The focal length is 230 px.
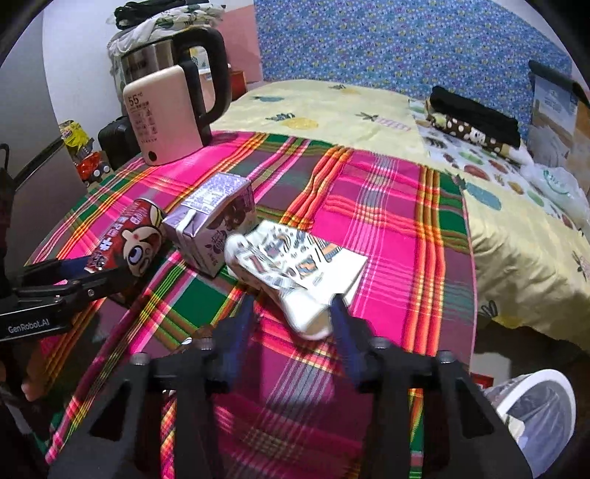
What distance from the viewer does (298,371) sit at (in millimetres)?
124

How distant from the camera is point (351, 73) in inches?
36.49

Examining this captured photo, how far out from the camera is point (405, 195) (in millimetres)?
229

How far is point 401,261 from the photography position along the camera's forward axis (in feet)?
0.567

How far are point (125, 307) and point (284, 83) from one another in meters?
1.278

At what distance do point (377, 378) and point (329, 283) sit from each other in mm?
83

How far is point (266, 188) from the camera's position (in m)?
0.250

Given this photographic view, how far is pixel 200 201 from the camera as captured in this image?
0.156m

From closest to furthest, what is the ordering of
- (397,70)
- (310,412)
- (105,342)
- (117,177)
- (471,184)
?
(310,412) → (105,342) → (117,177) → (471,184) → (397,70)

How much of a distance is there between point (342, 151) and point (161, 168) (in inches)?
11.01

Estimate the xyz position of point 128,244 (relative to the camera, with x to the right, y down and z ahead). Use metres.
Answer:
(-0.125, -0.001, 0.146)

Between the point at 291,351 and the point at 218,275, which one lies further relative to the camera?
the point at 218,275

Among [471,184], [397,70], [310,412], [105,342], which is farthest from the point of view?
[397,70]

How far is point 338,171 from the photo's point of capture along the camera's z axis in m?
0.258

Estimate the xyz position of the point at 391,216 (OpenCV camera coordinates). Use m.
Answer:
(0.103, -0.029, 0.210)

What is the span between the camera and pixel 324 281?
141 mm

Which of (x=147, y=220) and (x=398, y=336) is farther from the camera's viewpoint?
(x=147, y=220)

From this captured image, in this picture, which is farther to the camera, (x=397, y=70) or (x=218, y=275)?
(x=397, y=70)

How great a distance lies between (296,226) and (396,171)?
0.162m

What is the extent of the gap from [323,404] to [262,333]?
2.41 inches

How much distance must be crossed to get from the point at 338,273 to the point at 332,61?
1287 millimetres

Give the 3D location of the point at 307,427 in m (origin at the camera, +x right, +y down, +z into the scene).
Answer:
(0.011, 0.106, 0.100)

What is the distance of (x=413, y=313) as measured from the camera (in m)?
0.142
